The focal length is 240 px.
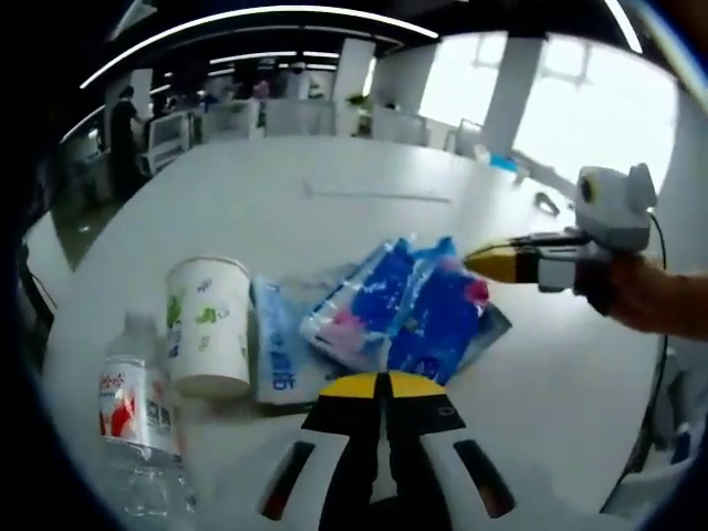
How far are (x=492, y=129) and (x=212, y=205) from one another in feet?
10.288

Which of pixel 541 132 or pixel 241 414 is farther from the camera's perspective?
pixel 541 132

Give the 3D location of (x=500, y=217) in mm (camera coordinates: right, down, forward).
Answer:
(284, -126, 473)

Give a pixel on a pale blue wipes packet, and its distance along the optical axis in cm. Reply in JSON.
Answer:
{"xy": [274, 349], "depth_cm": 14.3}

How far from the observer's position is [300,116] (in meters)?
1.112

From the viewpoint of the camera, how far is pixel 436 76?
2.883 meters

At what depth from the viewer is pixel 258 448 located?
0.341 feet

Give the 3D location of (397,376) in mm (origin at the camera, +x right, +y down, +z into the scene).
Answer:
(10, 50, 105)

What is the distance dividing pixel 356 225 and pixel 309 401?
9.46 inches

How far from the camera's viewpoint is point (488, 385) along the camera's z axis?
168 mm

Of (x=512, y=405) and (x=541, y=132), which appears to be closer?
(x=512, y=405)

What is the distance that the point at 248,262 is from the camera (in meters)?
0.226

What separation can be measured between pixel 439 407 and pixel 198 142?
3760 mm

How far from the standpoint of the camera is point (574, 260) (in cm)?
14.0

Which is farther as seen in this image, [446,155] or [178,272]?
[446,155]

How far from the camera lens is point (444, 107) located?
297.4 cm

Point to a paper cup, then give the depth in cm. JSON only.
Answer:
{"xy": [208, 326], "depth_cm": 10.6}

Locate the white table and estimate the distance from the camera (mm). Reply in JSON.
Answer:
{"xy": [277, 199], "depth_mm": 339}

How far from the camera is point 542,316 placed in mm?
246

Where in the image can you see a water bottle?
(139, 415)

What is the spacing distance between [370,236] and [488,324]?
0.592 ft
